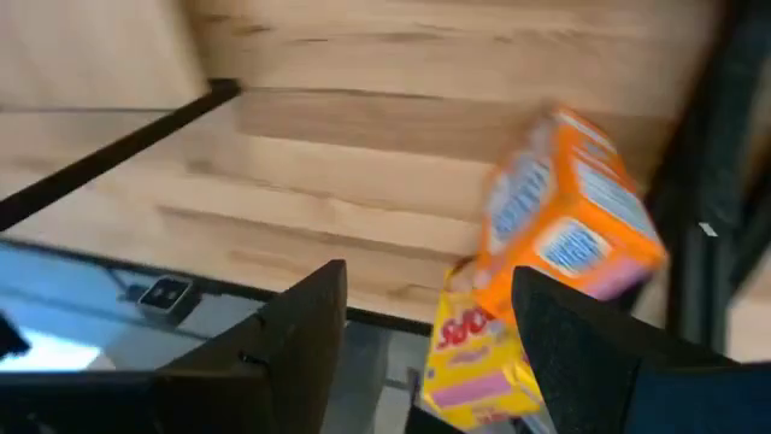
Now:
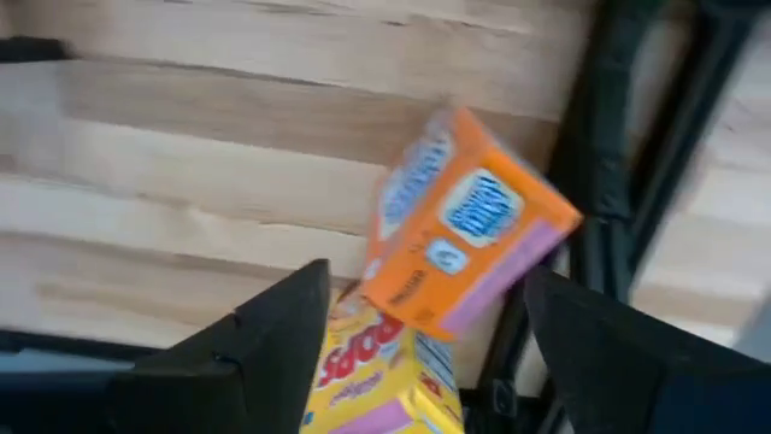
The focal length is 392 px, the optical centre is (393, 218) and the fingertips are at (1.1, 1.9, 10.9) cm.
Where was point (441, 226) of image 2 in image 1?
[539, 258]
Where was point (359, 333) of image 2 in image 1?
[470, 309]
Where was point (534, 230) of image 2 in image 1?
[620, 267]
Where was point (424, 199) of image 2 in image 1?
[524, 231]
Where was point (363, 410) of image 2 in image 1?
[474, 375]
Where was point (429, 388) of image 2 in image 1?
[525, 366]
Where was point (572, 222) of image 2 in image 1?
[659, 257]
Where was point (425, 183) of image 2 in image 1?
[527, 211]
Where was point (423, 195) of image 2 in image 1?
[524, 226]
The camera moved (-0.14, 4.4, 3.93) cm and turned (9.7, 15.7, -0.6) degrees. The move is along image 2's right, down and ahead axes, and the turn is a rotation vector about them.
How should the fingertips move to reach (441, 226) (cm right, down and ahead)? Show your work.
Same point in image 1: (539, 258)
Lens distortion: small
Corrected for the turn = (539, 258) rotated by (-9.7, -15.7, 0.6) degrees = (427, 324)
Disparity in y = 324 − 226 = 98 px
Pixels from centre = 324 − 218 = 106 px
Depth = (focal length × move down − pixels from centre × move ahead) / disparity = (392 × 4.4 − 106 × 3.93) / 98 = (1724.8 − 416.58) / 98 = 1308.22 / 98 = 13.3 cm
Right of the camera = (x − centre x) × depth / focal length = (441 − 393) × 13.3 / 392 = 1.6 cm
Down from the camera = (y − centre y) × depth / focal length = (226 − 218) × 13.3 / 392 = 0.3 cm
Offset = (right, down, depth) − fingertips = (1.6, 0.3, 13.3) − (1.1, 1.9, 10.9) = (0.5, -1.6, 2.4) cm
Between the fingers? no
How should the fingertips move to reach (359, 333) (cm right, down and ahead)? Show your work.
Same point in image 1: (470, 309)
Lens distortion: small
Corrected for the turn = (470, 309) rotated by (-9.7, -15.7, 0.6) degrees = (361, 381)
Disparity in y = 381 − 333 = 48 px
Pixels from centre = 381 − 218 = 163 px
Depth = (focal length × move down − pixels from centre × move ahead) / disparity = (392 × 4.4 − 163 × 3.93) / 48 = (1724.8 − 640.59) / 48 = 1084.21 / 48 = 22.6 cm
Right of the camera = (x − centre x) × depth / focal length = (359 − 393) × 22.6 / 392 = -2.0 cm
Down from the camera = (y − centre y) × depth / focal length = (333 − 218) × 22.6 / 392 = 6.6 cm
Offset = (right, down, depth) − fingertips = (-2.0, 6.6, 22.6) − (1.1, 1.9, 10.9) = (-3.1, 4.7, 11.7) cm
Between the fingers? no
